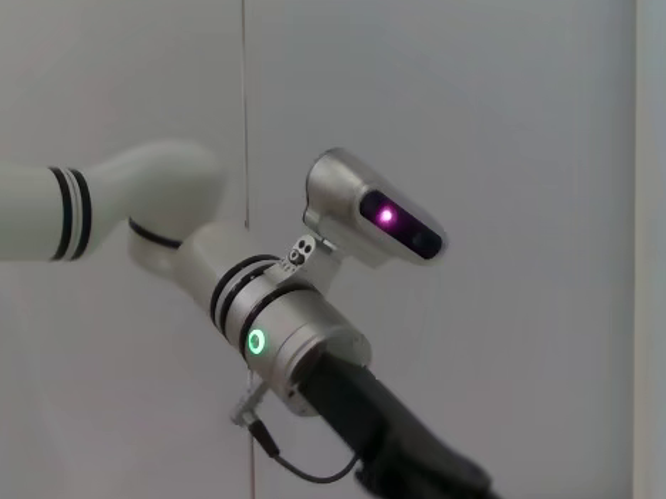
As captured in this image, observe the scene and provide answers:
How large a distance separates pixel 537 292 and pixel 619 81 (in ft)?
0.709

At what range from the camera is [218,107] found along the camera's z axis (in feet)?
2.550

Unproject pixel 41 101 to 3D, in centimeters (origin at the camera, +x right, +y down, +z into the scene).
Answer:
(-25.4, -12.9, 74.9)

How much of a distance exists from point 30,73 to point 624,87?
0.550m

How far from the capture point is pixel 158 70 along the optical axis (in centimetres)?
76.7

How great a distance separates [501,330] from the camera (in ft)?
2.723

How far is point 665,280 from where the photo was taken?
0.814 metres

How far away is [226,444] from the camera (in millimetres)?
787

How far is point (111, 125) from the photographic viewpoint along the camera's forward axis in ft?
2.496

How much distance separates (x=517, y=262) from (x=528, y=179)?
7.9 cm

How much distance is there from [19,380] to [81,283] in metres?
0.101

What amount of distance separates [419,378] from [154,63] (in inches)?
14.91

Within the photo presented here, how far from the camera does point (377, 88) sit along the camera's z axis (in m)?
0.804

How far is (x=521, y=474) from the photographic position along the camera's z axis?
83.4 cm

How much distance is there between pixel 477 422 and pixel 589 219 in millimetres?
223

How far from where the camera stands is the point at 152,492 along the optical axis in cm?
77.6

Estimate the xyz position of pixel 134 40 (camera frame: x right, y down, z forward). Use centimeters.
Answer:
(-17.6, -18.5, 76.2)

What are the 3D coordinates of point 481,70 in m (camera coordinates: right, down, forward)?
(0.139, -0.168, 0.822)
